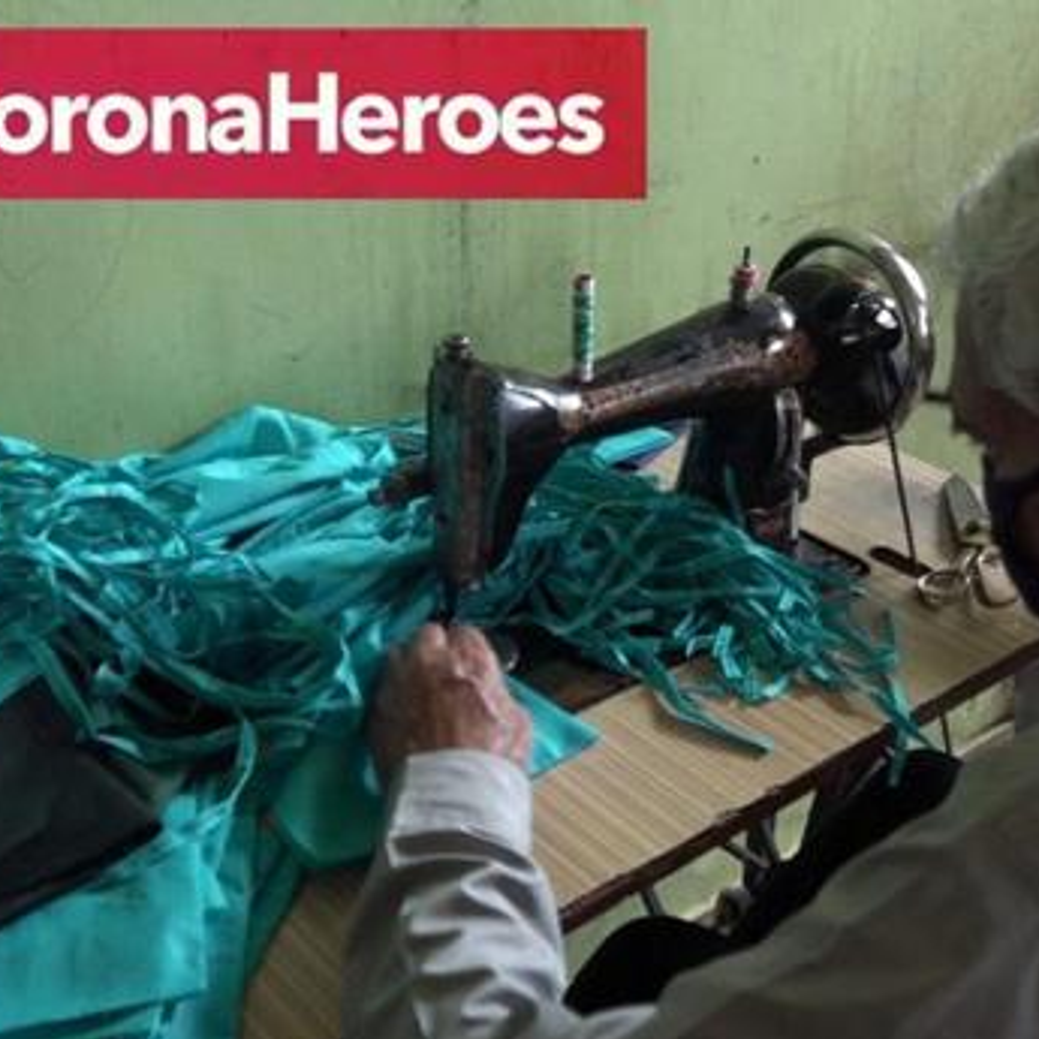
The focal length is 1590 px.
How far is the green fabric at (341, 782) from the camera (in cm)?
101.5
